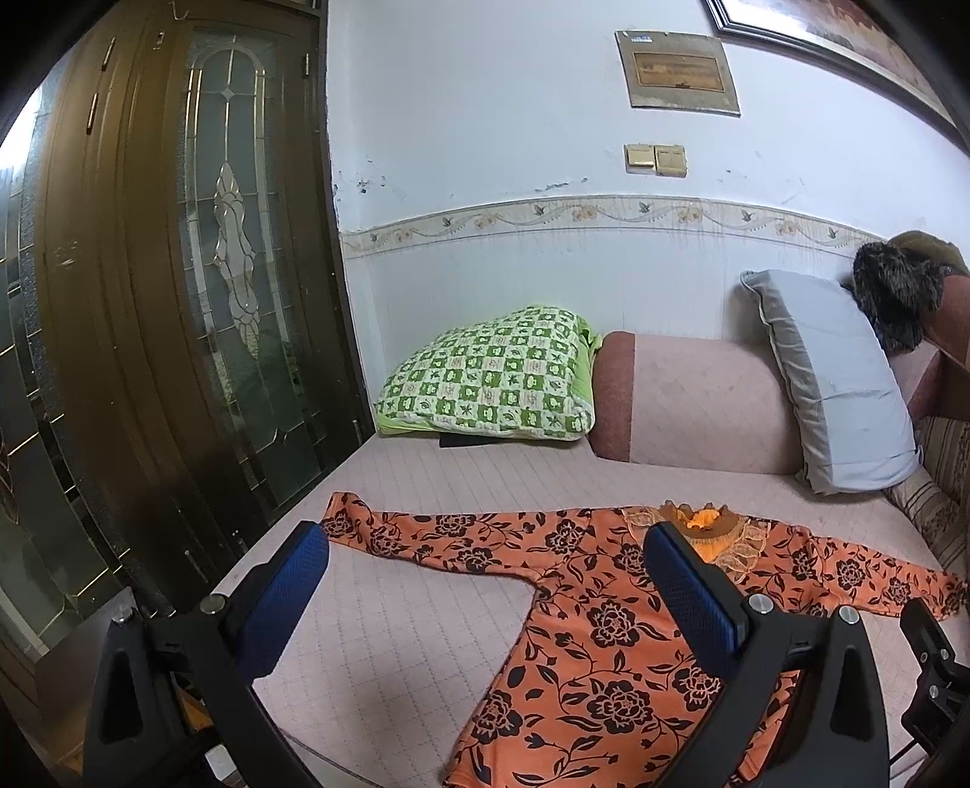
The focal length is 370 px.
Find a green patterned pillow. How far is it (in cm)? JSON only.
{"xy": [513, 376], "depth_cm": 78.9}
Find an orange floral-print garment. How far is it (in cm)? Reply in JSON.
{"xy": [598, 693], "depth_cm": 30.5}
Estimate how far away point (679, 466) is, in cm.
73.4
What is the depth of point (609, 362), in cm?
82.9
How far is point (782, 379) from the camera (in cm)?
62.4
